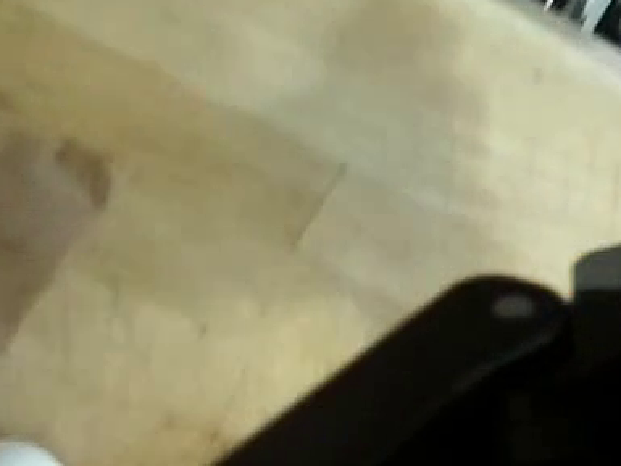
> Hey, which is nearer the camera, the spot at pixel 249,303 or the spot at pixel 395,452?
the spot at pixel 395,452
> Find the depth of the spot at pixel 134,7.
roughly 23.1 centimeters
> Estimate how far from the lens the spot at pixel 279,65 is.
roughly 23.8 centimeters
> Need depth of the spot at pixel 195,271 from the camera.
roughly 25.8 centimeters
